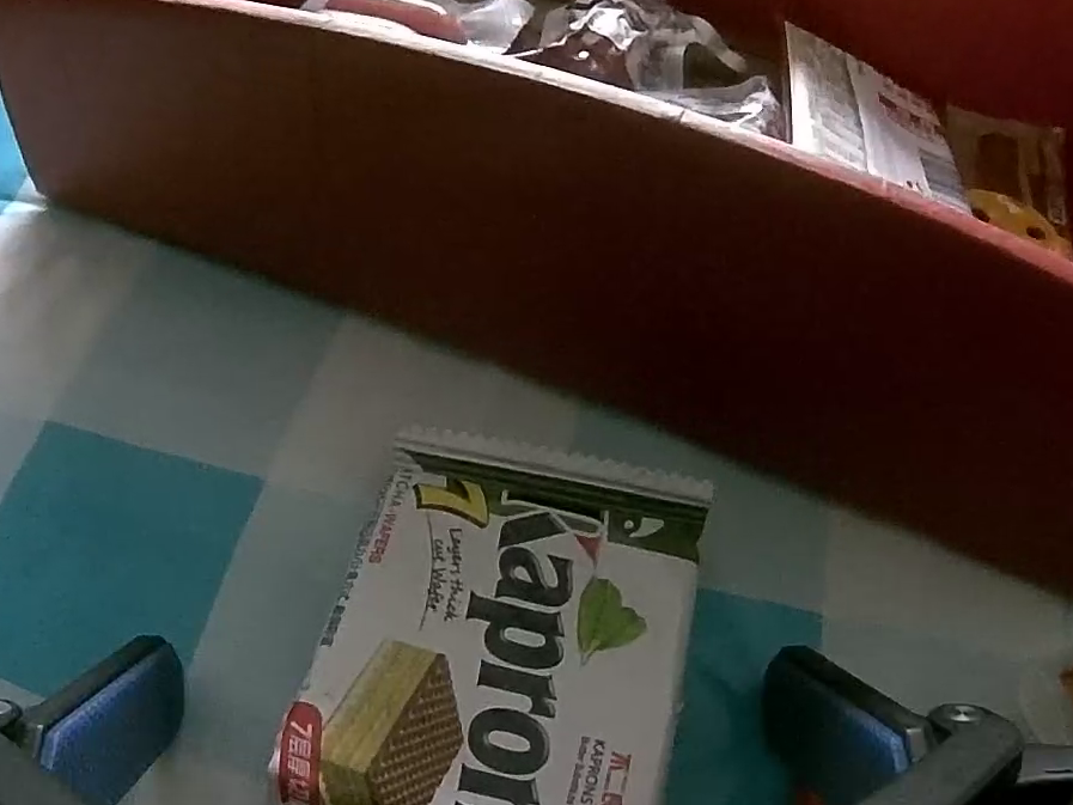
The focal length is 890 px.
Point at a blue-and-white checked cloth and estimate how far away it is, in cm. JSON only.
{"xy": [78, 435], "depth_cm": 17.8}
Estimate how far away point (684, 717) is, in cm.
14.6
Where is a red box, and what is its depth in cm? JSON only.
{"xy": [816, 322], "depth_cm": 13.7}
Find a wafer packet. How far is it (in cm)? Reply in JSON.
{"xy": [477, 732], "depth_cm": 13.4}
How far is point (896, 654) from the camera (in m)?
0.151
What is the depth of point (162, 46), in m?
0.155
